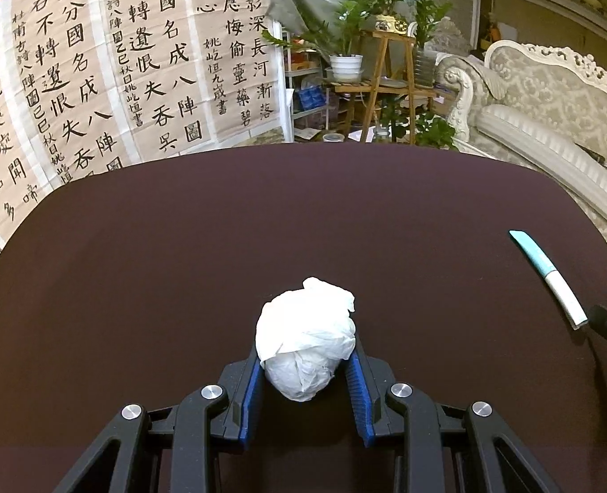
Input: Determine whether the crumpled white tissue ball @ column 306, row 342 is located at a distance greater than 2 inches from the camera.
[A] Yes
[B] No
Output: A
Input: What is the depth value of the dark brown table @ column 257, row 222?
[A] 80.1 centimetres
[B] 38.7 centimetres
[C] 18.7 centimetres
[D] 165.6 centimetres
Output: C
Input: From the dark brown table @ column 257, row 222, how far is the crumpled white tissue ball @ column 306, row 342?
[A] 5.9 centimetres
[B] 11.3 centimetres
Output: B
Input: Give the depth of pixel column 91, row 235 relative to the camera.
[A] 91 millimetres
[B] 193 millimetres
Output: B
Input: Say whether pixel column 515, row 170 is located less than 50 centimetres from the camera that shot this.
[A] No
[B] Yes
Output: B
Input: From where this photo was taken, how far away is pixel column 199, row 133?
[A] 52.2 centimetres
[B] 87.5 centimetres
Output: B
